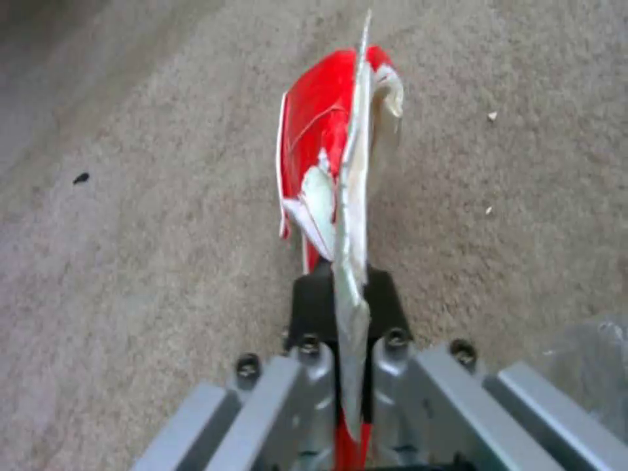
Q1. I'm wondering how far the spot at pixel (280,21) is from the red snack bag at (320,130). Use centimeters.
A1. 18.0 centimeters.

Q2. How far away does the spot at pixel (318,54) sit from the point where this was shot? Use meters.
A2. 0.242 meters.

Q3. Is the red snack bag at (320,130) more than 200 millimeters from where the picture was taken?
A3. Nope.

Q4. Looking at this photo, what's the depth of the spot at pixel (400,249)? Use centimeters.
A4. 17.0 centimeters.

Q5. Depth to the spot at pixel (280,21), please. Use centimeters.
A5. 26.6 centimeters.

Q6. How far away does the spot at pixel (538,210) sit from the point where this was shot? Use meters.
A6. 0.167 meters.

